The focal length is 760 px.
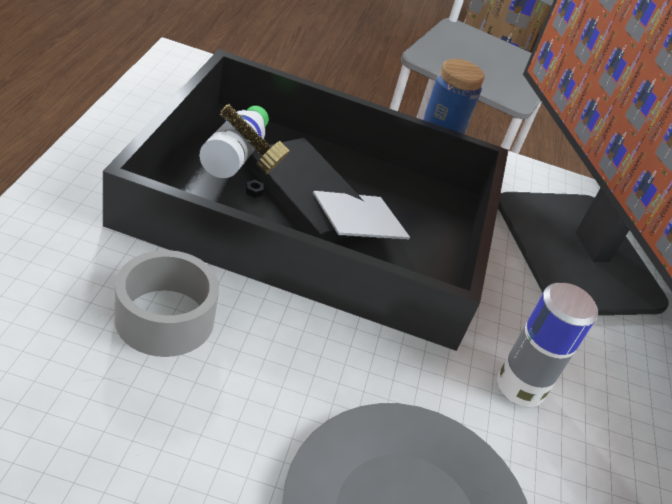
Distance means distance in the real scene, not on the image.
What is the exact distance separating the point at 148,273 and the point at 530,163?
604mm

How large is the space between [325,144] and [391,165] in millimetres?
93

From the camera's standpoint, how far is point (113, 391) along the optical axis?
2.213 ft

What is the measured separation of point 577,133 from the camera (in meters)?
0.957

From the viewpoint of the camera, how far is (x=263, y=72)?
0.983 metres

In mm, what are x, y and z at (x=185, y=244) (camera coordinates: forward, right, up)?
(803, -158, 8)

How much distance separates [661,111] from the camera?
0.807 meters

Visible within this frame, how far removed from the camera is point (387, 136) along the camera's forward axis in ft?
3.249

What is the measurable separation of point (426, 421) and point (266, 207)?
1.086 feet

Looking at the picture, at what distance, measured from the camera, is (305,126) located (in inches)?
40.00

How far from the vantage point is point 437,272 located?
2.865 feet

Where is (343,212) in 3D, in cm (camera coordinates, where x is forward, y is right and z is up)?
(86.7, 0.9, 4.5)

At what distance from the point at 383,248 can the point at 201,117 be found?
30.1cm

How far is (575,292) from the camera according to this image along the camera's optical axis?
693mm

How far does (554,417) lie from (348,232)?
0.290 m

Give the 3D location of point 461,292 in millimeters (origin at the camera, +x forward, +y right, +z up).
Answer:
(749, 125, -40)

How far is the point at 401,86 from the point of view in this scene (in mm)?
2366
